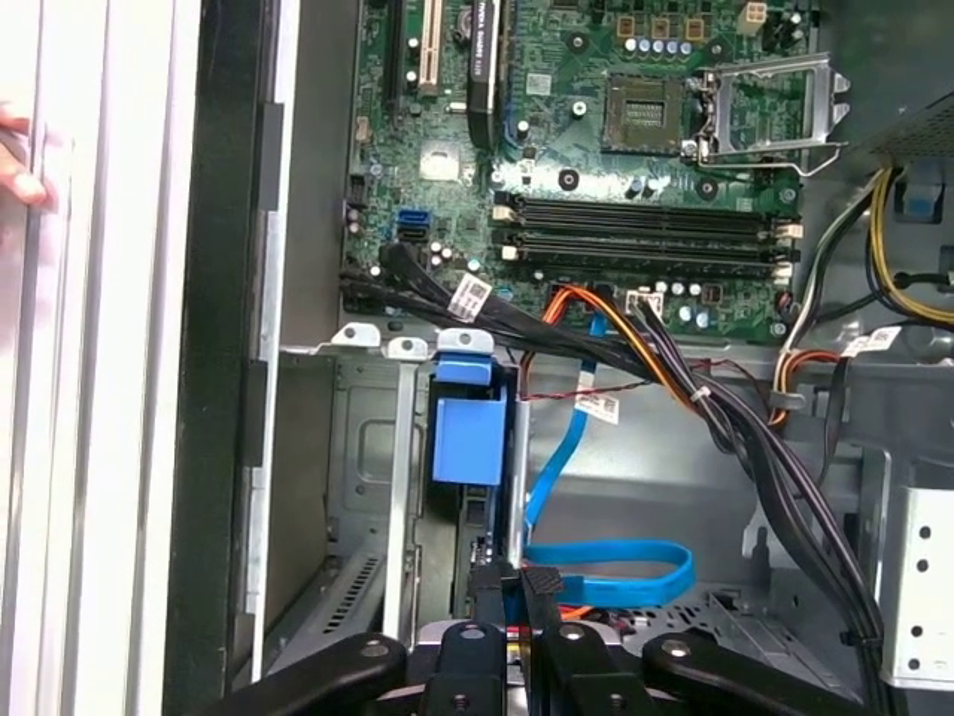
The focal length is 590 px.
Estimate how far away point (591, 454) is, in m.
0.344
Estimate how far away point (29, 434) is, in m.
0.356
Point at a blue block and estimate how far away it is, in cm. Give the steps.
Pixel: (471, 425)
Opposite edges: (467, 484), (472, 399)
Span in the image = √((472 − 467)² + (484 − 399)²) = 85 px
Actual span ≈ 2.7 cm
Distance = focal length × actual span / span in the image = 590 × 2.7 / 85 = 18.7 cm
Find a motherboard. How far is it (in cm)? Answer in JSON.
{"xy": [538, 140], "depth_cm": 32.4}
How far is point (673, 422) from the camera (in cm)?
34.3
